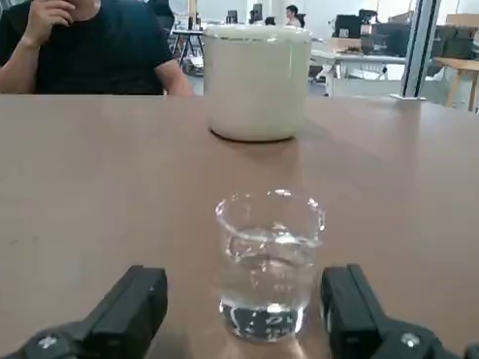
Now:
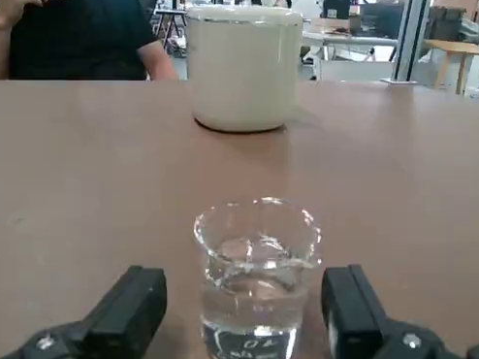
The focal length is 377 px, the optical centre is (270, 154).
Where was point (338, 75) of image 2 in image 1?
[350, 92]
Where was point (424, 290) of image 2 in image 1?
[419, 278]
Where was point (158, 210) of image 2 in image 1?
[178, 207]
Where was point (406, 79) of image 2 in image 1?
[414, 95]
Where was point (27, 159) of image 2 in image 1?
[59, 163]
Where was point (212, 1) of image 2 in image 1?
[227, 21]
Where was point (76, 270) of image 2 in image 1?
[106, 254]
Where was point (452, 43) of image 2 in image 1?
[464, 61]
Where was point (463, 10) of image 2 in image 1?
[474, 29]
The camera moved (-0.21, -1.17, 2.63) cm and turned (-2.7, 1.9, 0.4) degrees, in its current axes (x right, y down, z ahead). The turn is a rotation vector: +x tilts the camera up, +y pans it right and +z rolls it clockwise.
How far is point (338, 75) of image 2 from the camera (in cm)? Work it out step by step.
In image 1: (350, 92)
Lens distortion: small
Corrected for the turn = (350, 92) rotated by (2.7, -1.9, -0.4) degrees = (337, 74)
Disparity in x = 337 − 338 = -1 px, too small to triangulate
Depth by eye ≈ 270.2 cm
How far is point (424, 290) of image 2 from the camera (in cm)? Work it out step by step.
In image 1: (419, 278)
Lens distortion: small
Corrected for the turn = (419, 278) rotated by (2.7, -1.9, -0.4) degrees = (404, 256)
Disparity in y = 256 − 290 = -34 px
Pixels from centre = 256 − 154 = 102 px
Depth = (focal length × move down − pixels from centre × move ahead) / disparity = (377 × (-1.17) − 102 × 2.63) / (-34) = (-441.09 − 268.26) / (-34) = -709.35 / (-34) = 20.9 cm
